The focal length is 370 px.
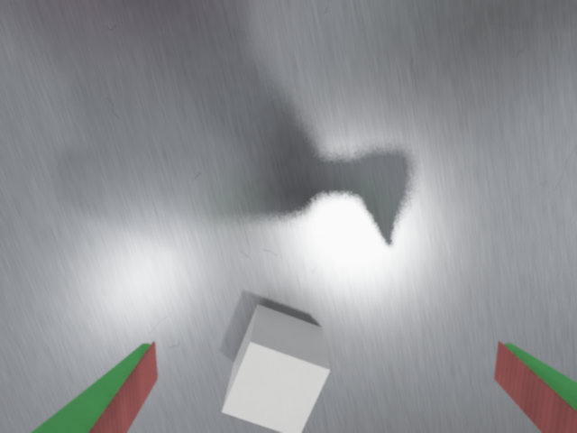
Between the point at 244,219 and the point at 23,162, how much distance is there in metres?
0.101

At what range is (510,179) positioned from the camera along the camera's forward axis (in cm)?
16.4

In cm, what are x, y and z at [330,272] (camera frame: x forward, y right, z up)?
(17.3, 2.0, -2.7)

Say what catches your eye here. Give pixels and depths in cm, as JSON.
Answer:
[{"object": "cube", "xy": [278, 372], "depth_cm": 14.6}]

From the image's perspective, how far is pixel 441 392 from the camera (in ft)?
0.612

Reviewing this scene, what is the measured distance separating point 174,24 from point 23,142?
8.4 centimetres

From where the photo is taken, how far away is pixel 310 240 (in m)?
0.170

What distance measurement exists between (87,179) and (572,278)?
231mm

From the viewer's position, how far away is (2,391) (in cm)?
18.6

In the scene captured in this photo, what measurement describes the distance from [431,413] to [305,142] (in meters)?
0.152

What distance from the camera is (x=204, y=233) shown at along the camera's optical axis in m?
0.169

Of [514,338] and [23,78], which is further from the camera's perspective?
[514,338]

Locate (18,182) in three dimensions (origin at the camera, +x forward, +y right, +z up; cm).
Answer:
(16.5, -12.2, 1.5)

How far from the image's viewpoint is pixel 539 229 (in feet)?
0.555

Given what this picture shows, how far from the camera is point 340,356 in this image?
18.2 cm

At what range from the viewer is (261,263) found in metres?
0.173

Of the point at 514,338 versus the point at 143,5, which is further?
the point at 514,338
